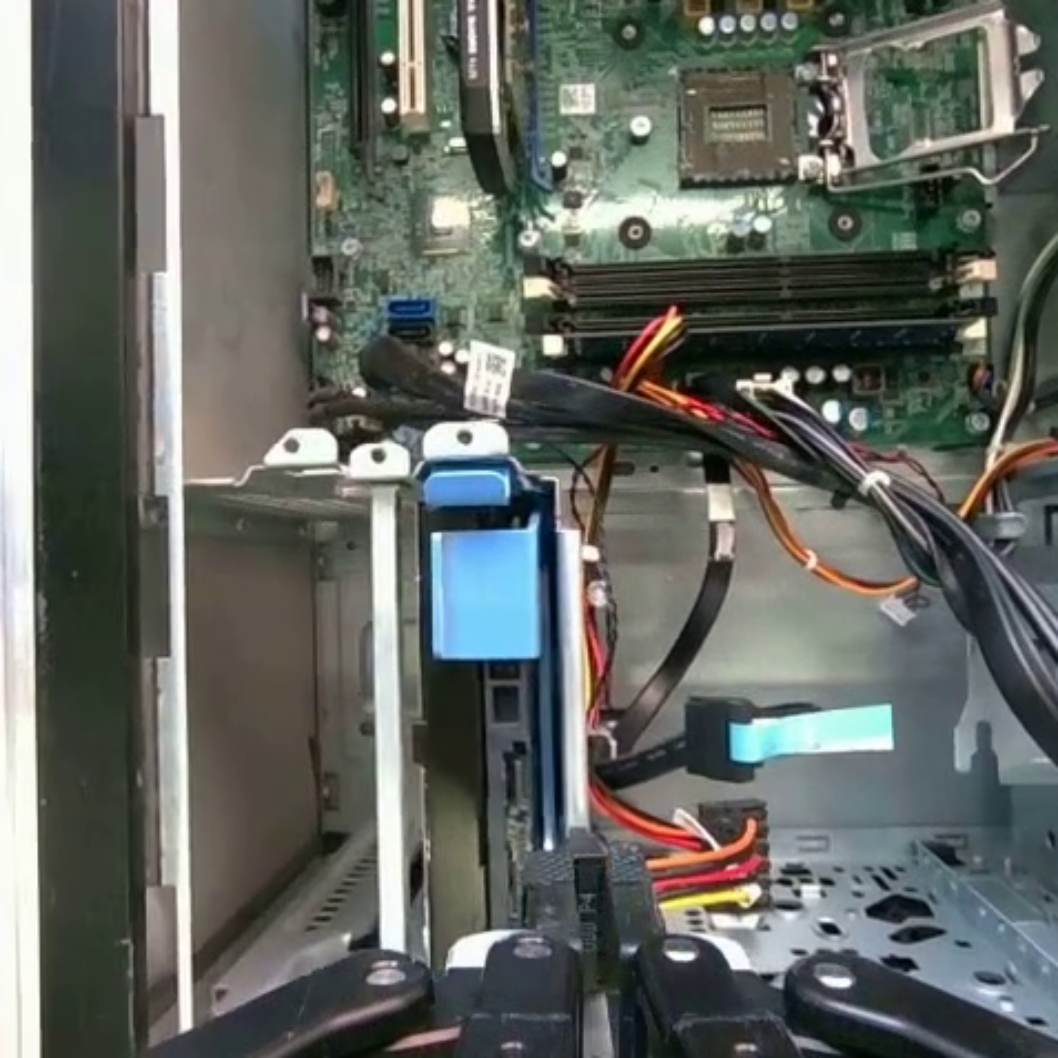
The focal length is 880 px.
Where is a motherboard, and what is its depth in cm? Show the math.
Location: (544, 171)
Edges: (311, 222), (990, 222)
Apparent span = 990 - 311 = 679 px
Physical span ≈ 24.5 cm
Depth = focal length × physical span / apparent span = 880 × 24.5 / 679 = 31.8 cm
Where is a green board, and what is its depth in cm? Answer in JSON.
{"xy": [608, 89], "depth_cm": 32.1}
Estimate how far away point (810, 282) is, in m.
0.306
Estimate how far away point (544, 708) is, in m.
0.186
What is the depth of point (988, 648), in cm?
21.3
